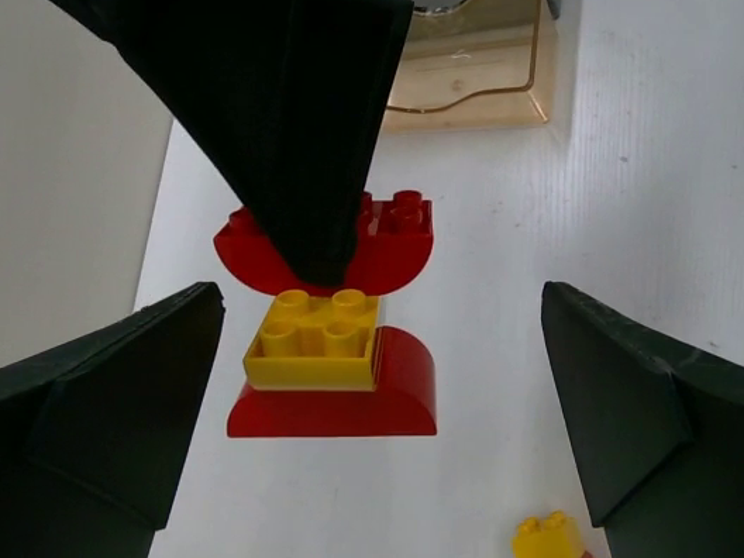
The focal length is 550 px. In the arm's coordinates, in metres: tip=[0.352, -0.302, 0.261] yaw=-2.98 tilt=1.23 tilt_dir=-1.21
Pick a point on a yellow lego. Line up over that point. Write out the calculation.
Yellow lego: pixel (558, 540)
Spot straight below the gripper: (385, 297)
Offset right in the picture ≈ -0.009 m (measured in the arm's xy plane; from this camera angle, the point appears right of the landing spot)
Offset up in the picture ≈ -0.102 m
Picture right, in the arm's axes = (cos(yaw), sin(yaw)) = (cos(-2.98), sin(-2.98)) = (-0.987, -0.161)
Picture up, in the arm's axes = (-sin(yaw), cos(yaw)) = (0.161, -0.987)
Move = offset right * picture right + offset up * picture up = -0.009 * (-0.987, -0.161) + (-0.102) * (0.161, -0.987) = (-0.008, 0.102) m
Goal = tip + move = (0.352, -0.302) + (-0.008, 0.102) = (0.344, -0.200) m
Length of the move = sqrt((-0.008)^2 + 0.102^2) = 0.102 m
Lined up already (within 0.02 m)? 0.102 >= 0.02, so no
